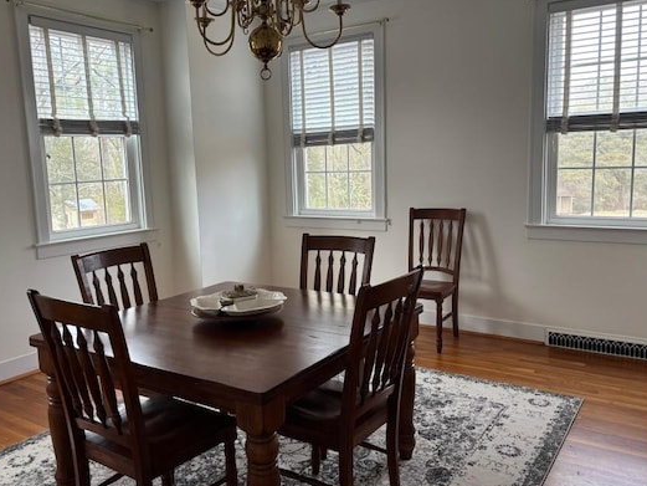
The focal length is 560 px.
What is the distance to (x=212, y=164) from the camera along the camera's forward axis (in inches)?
181

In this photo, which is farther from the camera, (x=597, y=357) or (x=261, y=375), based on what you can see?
(x=597, y=357)

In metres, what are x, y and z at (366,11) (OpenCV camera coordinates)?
(0.35, -1.86, 4.54)

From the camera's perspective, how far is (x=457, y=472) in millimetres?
2489

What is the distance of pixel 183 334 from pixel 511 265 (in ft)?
9.33

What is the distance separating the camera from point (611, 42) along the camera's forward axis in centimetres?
371

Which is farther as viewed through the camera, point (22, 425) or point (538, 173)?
point (538, 173)

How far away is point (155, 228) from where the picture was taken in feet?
14.9

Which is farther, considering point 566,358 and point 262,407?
point 566,358

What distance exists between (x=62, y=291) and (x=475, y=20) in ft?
11.6

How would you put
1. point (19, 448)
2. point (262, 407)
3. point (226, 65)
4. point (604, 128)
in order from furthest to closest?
point (226, 65) > point (604, 128) > point (19, 448) > point (262, 407)

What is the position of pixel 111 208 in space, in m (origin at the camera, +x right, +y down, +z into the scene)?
(-1.63, -0.27, 4.27)

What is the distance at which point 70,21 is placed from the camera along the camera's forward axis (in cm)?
384

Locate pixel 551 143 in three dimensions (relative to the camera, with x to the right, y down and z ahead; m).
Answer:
(1.60, -0.70, 4.00)

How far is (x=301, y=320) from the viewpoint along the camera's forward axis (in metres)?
2.30

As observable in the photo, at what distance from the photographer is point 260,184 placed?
203 inches

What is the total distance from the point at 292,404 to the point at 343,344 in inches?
12.9

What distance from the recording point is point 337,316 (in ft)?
7.67

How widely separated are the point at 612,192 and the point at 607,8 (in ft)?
3.90

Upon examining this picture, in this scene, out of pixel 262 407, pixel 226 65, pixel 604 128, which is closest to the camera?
pixel 262 407

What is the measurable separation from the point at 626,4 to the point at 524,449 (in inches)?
111

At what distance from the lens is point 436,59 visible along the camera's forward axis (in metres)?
4.31

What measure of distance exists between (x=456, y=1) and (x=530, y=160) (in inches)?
51.1
